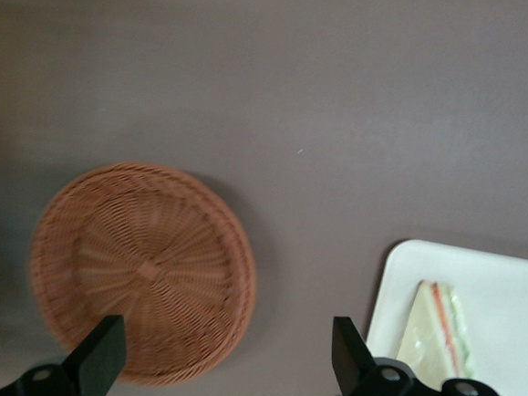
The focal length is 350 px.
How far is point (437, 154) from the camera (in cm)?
44.5
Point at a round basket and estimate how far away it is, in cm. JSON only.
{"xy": [143, 270], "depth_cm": 48.0}
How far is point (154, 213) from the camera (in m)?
0.470
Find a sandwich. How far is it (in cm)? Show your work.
Location: (440, 334)
Edge pixels: (402, 340), (466, 328)
Size in pixels = √((466 − 402)² + (340 − 328)²) = 65 px
True size ≈ 8.7 cm
Distance from the camera = focal length × true size / size in pixels = 350 × 8.7 / 65 = 46.8 cm
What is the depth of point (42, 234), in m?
0.443
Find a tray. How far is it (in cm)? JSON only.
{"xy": [502, 284], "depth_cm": 46.3}
